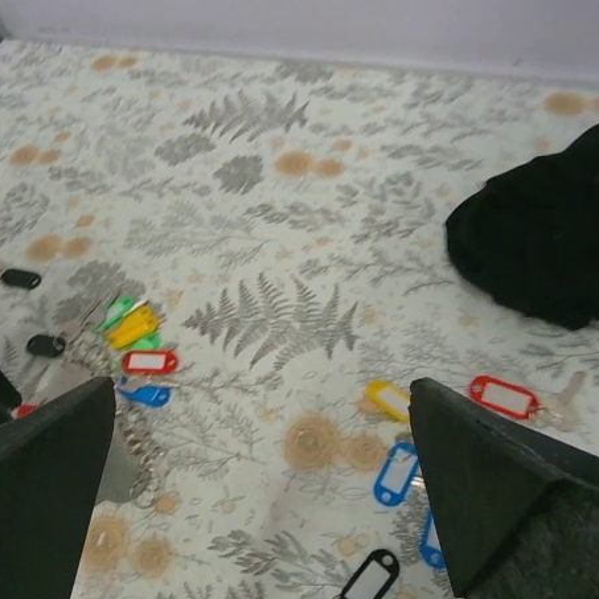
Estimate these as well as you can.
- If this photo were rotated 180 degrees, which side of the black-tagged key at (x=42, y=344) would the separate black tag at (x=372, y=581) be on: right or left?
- Left
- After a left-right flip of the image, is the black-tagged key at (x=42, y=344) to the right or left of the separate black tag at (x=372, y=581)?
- Right
